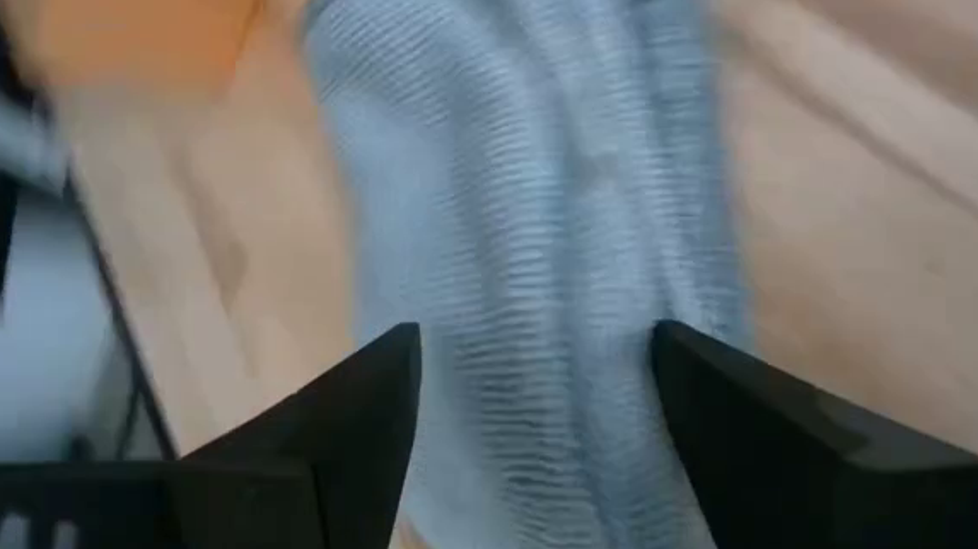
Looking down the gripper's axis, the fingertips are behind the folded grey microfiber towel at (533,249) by 0.02 metres.
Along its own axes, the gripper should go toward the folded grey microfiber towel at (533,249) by 0.00 metres left and 0.01 metres up.
